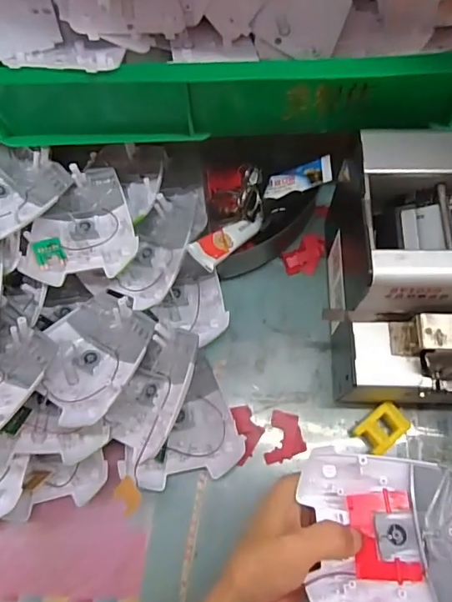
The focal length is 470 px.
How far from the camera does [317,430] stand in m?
0.413

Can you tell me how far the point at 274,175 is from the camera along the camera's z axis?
1.503 feet

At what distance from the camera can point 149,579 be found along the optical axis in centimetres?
37.5

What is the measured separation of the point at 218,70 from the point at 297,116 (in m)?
0.075

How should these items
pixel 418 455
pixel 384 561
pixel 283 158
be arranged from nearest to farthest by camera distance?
pixel 384 561 < pixel 418 455 < pixel 283 158

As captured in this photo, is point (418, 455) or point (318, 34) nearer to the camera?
point (318, 34)

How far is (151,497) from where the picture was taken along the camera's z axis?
1.281ft

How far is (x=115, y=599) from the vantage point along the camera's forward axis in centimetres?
37.3

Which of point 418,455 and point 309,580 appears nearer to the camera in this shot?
point 309,580

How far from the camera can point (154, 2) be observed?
352 millimetres

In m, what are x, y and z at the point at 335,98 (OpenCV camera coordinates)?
(0.084, -0.155, 0.361)

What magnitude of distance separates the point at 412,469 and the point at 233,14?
0.352m

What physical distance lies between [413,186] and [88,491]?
0.352 m

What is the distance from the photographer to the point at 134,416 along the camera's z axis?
1.274 ft

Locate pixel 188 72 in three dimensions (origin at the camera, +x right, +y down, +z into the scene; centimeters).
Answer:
(-2.7, -16.8, 34.4)

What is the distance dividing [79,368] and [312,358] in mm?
206

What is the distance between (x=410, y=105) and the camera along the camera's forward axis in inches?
14.44

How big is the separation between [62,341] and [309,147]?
283mm

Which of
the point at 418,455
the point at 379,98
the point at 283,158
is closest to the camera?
the point at 379,98

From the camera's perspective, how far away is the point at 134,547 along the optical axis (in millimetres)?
382

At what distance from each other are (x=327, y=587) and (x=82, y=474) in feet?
0.698

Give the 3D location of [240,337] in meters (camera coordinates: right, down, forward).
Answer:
(0.014, 0.034, 0.439)

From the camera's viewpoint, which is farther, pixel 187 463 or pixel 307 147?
pixel 307 147
